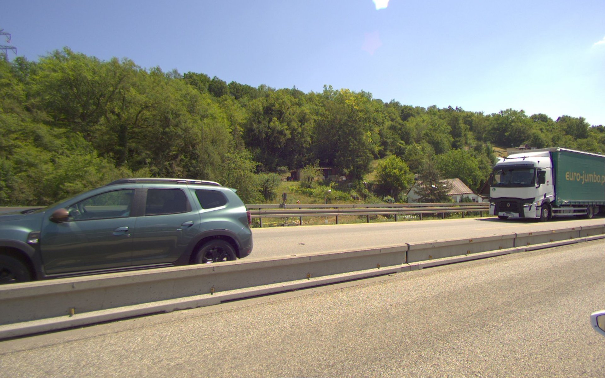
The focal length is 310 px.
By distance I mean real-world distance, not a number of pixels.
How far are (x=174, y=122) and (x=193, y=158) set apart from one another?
9074 mm

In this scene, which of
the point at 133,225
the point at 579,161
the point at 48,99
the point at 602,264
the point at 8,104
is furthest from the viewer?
the point at 48,99

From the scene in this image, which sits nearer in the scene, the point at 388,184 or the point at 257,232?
the point at 257,232

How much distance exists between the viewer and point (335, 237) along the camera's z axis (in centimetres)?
978

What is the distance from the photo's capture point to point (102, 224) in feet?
13.9

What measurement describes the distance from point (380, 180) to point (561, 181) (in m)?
52.0

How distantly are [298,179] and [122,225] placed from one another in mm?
67110

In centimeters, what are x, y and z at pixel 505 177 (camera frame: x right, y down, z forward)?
(1261, -81, 1946)

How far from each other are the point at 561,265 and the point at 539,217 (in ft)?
46.2

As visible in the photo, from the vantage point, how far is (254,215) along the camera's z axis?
5.39 meters

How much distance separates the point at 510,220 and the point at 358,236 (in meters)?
10.3

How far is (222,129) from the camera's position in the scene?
175 feet

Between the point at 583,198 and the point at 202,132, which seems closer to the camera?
the point at 583,198

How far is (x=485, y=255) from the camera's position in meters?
7.27

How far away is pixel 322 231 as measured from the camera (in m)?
10.7

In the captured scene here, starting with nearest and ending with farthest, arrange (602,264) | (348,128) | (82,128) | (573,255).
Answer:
(602,264), (573,255), (82,128), (348,128)

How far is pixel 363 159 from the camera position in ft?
249

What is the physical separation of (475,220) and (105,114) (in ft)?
177

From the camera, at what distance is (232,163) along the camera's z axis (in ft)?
156

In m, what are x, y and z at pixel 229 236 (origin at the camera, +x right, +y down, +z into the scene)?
(-1.27, 0.74, 5.26)

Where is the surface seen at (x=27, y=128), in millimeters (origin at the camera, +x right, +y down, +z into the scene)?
(-38152, -8280, 42762)

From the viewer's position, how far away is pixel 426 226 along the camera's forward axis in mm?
13125
